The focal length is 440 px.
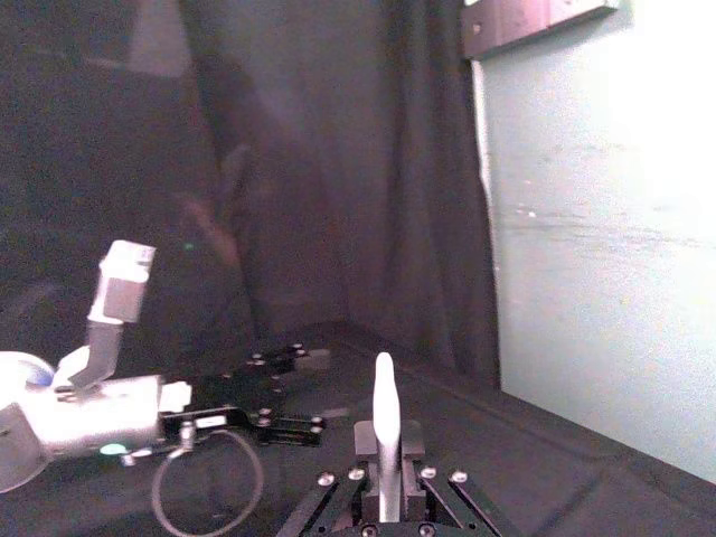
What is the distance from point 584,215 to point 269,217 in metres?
0.554

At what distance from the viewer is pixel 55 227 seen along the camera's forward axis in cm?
69.3

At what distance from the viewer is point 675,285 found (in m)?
0.638

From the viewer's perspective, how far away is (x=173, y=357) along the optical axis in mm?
807

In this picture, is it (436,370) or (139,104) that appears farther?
(139,104)

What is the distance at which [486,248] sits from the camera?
87.4cm

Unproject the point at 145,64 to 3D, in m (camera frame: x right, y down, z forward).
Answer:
(-0.336, -0.326, 0.694)

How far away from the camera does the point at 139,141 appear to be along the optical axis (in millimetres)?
713

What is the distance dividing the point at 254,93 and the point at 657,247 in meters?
0.694

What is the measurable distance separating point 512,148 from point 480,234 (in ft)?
0.566

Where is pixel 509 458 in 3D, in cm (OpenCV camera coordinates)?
(15.2, 18.9, 43.6)

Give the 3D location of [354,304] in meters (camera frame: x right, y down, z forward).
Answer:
(-0.007, 0.074, 0.919)

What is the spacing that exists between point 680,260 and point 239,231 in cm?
70.8

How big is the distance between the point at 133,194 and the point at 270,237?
24.2 centimetres

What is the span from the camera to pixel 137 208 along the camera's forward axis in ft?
2.409

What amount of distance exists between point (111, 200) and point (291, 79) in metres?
0.370

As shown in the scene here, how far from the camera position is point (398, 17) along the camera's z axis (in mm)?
807

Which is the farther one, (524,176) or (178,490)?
(524,176)

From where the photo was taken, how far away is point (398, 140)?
0.850 metres

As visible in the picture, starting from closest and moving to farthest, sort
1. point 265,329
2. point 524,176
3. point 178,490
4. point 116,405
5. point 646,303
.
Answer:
point 116,405 < point 178,490 < point 646,303 < point 524,176 < point 265,329

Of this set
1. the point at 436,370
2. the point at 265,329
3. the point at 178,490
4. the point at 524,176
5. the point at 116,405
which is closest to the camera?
the point at 116,405

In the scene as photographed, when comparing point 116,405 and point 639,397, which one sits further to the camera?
point 639,397

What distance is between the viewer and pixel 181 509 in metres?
0.423
